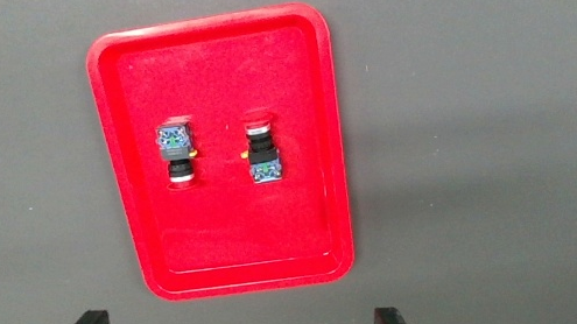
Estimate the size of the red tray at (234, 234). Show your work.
True span ≈ 33.5 cm
Edge pixels: (203, 18), (243, 292)
Span in pixels = √((243 − 203)² + (292 − 18)²) = 277 px
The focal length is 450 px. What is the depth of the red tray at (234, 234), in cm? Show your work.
Depth = focal length × true span / span in pixels = 450 × 33.5 / 277 = 54.4 cm
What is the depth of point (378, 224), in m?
0.57
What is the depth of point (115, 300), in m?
0.61
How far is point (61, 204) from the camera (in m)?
0.57
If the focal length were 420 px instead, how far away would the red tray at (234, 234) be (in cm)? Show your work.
Depth = focal length × true span / span in pixels = 420 × 33.5 / 277 = 50.8 cm
